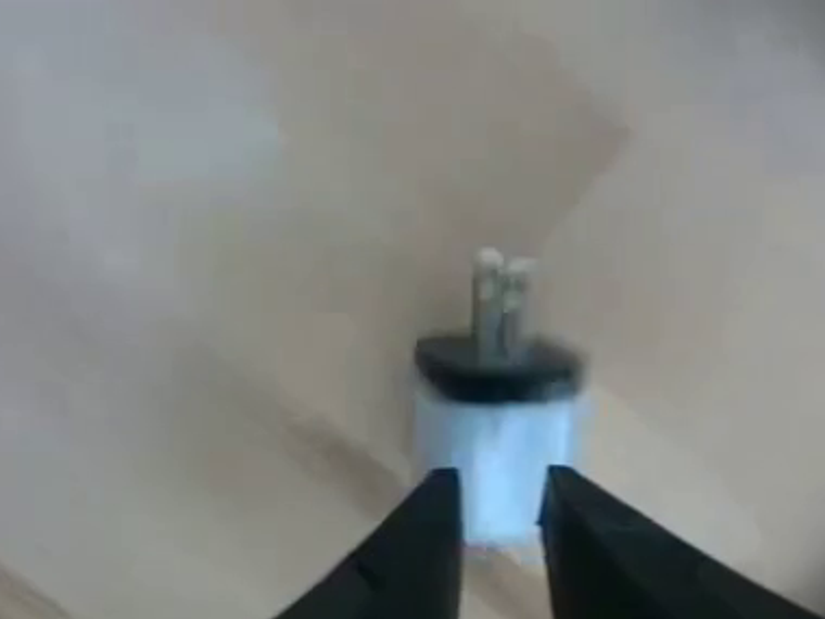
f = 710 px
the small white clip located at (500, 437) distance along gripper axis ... 2 cm
